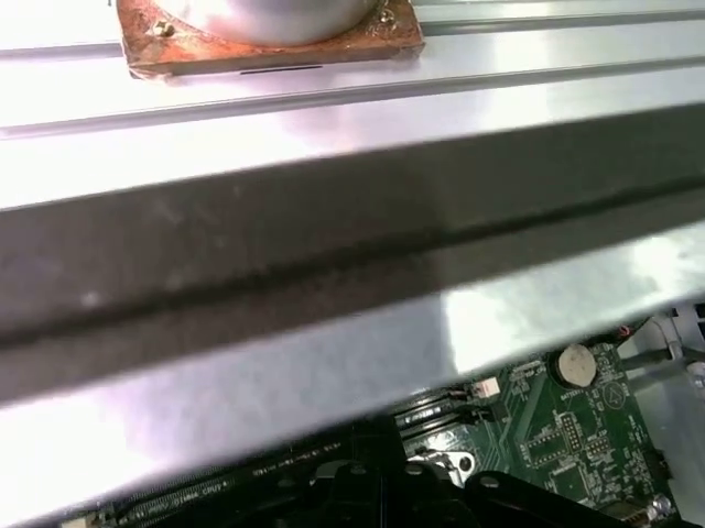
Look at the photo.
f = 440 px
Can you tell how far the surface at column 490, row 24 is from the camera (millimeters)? Somewhere near 272 mm.
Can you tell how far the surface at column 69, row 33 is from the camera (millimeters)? Somewhere near 206 mm.
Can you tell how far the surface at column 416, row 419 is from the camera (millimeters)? Somewhere near 174 mm.
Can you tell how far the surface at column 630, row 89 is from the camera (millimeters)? Somewhere near 282 mm.
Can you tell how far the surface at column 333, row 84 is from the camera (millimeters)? Somewhere near 234 mm.
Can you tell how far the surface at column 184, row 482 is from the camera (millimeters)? Somewhere near 154 mm.
